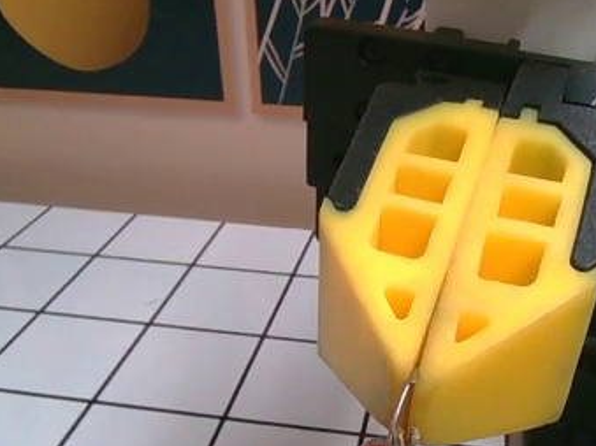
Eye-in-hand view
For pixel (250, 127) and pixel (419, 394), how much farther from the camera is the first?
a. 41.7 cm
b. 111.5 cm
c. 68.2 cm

c

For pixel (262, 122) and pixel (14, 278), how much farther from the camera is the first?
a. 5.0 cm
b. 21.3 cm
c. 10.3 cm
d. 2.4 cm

c

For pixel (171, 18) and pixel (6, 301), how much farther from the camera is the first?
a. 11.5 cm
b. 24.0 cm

a

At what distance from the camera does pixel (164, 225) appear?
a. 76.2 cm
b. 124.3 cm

a

